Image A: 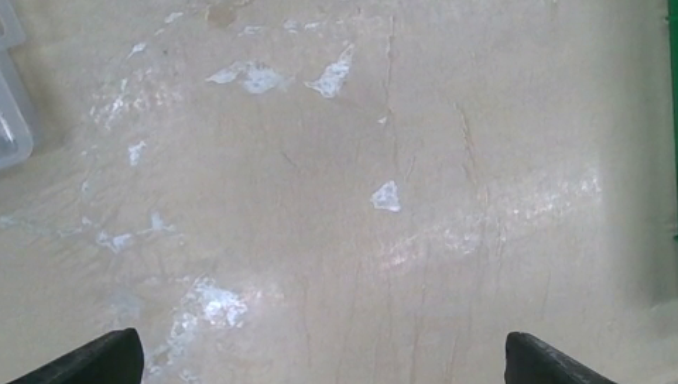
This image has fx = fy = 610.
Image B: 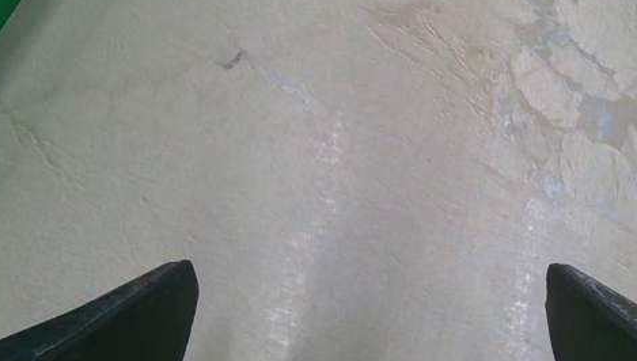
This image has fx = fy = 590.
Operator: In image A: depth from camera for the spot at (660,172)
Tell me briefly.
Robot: About 35.4 cm.
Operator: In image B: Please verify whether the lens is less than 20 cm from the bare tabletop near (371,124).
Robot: no
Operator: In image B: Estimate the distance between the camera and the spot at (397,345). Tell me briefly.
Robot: Around 22.6 cm.
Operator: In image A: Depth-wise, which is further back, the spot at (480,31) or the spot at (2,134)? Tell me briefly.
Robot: The spot at (480,31), it's more distant.
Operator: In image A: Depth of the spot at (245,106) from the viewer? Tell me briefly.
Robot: I'd say 31.9 cm.
